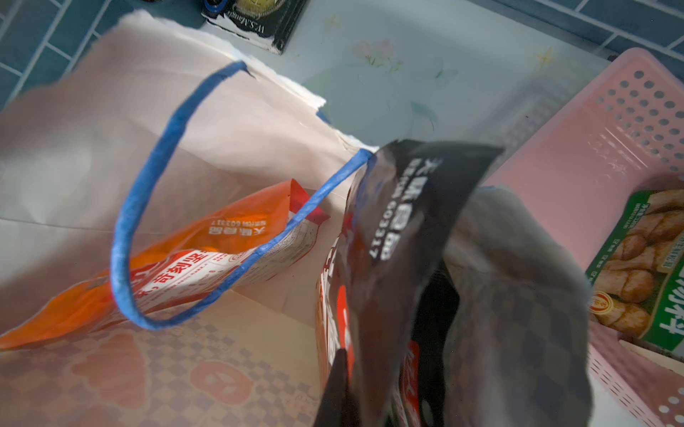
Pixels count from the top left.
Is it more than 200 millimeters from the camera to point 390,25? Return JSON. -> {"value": true}
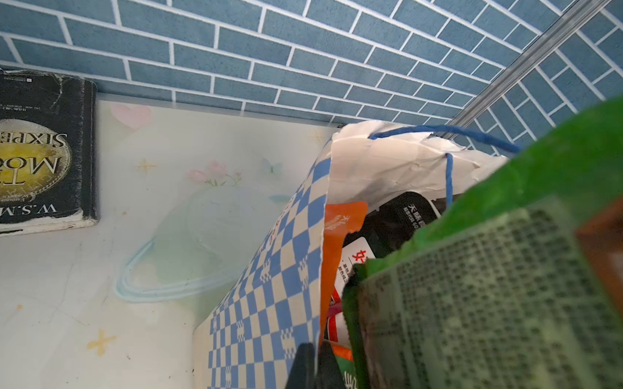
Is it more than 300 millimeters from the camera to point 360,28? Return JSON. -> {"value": true}
